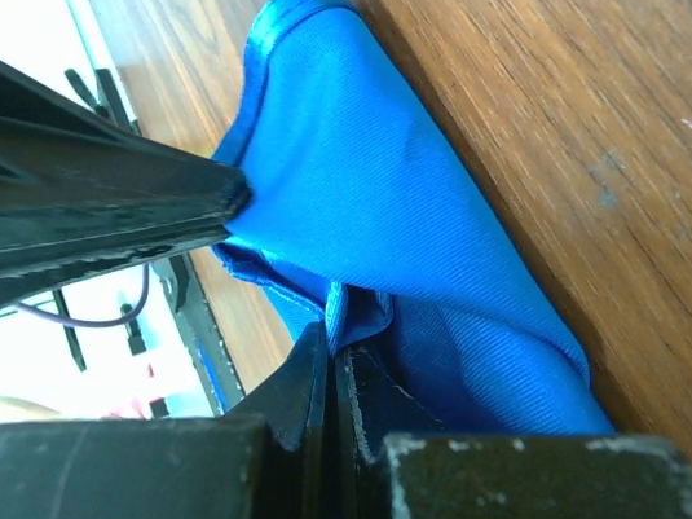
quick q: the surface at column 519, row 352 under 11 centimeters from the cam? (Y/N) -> Y
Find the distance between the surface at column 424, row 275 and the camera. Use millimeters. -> Close to 88 millimeters.
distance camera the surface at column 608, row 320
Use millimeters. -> Maybe 79 millimeters.
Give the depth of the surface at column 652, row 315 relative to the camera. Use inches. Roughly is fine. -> Somewhere near 3 inches.
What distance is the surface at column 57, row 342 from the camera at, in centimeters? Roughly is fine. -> It's about 224 centimeters away.
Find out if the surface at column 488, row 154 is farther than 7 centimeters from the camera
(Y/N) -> Y
